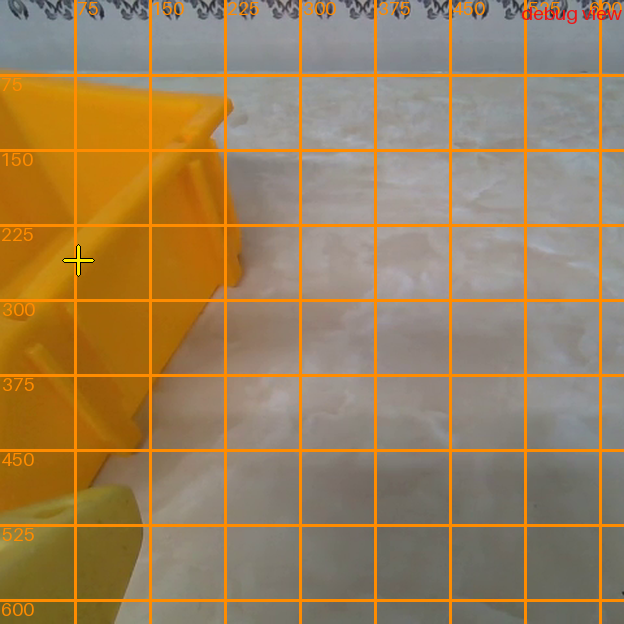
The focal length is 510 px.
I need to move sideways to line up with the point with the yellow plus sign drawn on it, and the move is 9 cm to the left.
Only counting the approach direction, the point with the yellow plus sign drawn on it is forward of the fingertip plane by 7 cm.
